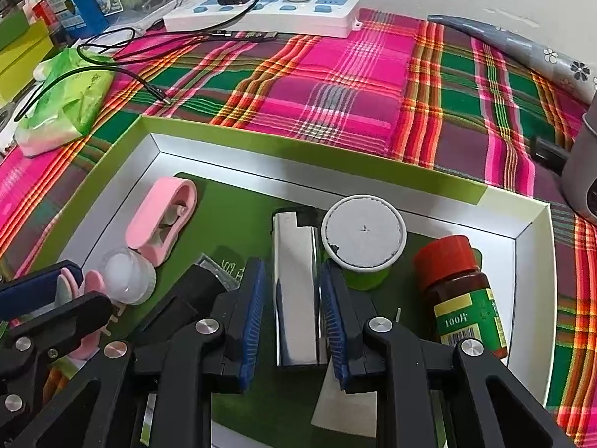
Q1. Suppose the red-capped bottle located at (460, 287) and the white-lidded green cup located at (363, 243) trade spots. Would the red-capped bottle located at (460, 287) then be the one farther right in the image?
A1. No.

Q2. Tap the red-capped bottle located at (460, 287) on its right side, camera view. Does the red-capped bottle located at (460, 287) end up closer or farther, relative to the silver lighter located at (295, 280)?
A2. Closer.

